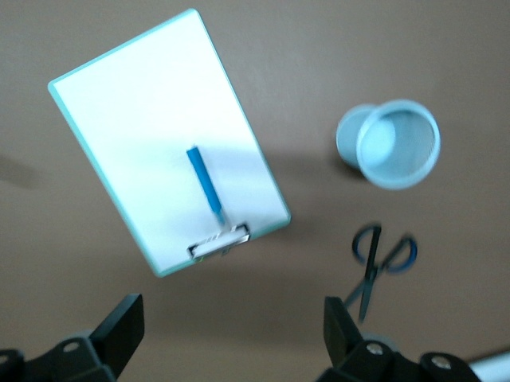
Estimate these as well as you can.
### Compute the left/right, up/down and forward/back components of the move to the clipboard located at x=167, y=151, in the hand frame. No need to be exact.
It needs 110 mm left, 85 mm up and 274 mm forward.

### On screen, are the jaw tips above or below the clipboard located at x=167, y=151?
The jaw tips appear below the clipboard located at x=167, y=151 in the photo.

